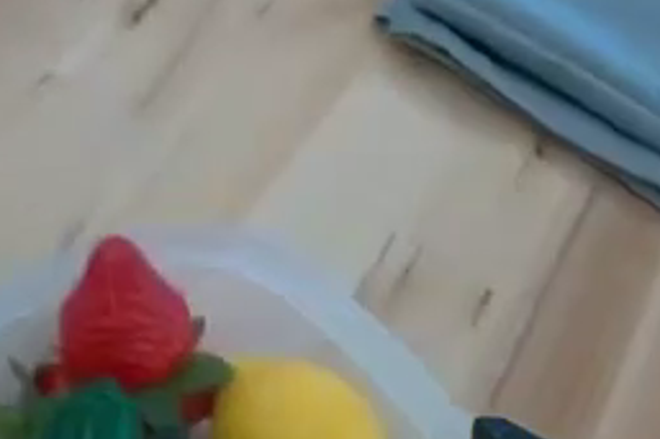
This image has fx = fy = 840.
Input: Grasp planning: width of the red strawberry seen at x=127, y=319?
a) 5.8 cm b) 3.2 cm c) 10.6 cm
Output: b
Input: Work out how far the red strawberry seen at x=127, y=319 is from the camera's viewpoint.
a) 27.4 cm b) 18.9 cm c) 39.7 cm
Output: b
